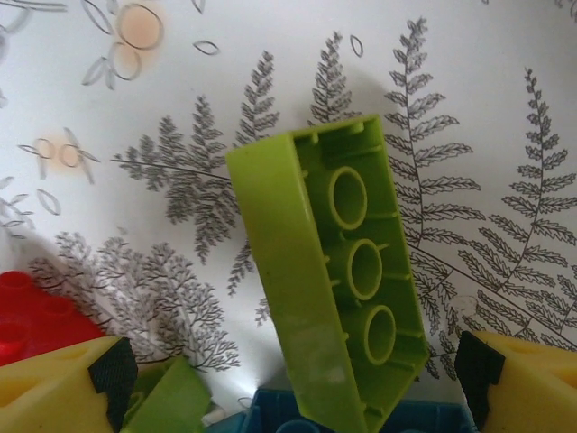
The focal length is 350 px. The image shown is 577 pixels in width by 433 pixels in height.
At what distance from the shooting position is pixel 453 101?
86 millimetres

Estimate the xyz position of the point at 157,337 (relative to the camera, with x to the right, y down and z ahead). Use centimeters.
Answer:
(-4.4, 4.0, 11.6)

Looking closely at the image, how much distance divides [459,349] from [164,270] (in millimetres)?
88

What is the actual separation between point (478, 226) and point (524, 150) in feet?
0.07

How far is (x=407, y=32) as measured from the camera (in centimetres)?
8.4

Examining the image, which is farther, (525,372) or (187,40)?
(187,40)

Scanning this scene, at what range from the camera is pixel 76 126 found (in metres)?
0.10

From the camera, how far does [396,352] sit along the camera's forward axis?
0.09 meters

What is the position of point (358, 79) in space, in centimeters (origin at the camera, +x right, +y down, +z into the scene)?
(1.7, -3.4, 8.8)

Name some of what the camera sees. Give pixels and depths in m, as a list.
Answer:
- blue brick [415, 417]: 0.103 m
- lime green brick [338, 270]: 0.075 m

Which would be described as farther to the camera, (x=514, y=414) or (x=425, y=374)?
(x=425, y=374)

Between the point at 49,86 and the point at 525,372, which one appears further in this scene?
the point at 49,86

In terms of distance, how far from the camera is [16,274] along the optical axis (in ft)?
0.37

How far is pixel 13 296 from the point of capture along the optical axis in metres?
0.11

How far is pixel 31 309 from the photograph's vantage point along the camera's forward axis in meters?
0.11

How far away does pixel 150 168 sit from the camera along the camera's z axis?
10.3 centimetres

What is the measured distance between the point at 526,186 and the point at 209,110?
0.09 meters
